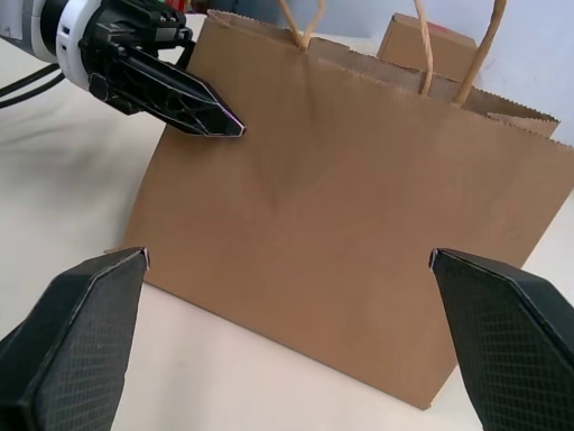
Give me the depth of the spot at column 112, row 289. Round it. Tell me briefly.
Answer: 8 cm.
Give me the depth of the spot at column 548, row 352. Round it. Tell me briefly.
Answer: Estimated at 6 cm.
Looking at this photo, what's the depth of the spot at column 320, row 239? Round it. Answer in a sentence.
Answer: The spot at column 320, row 239 sits about 24 cm away.
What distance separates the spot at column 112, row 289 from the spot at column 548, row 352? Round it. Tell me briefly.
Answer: Looks like 7 cm.
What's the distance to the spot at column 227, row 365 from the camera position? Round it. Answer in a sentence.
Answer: Its depth is about 24 cm.
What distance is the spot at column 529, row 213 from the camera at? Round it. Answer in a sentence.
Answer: That's 21 cm.
